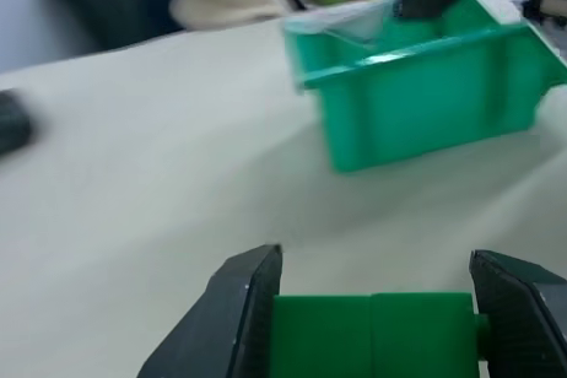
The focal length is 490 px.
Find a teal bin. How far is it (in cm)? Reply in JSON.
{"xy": [381, 113], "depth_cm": 29.5}
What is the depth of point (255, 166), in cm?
36.9
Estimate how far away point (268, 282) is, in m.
0.094
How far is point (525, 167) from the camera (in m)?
0.300
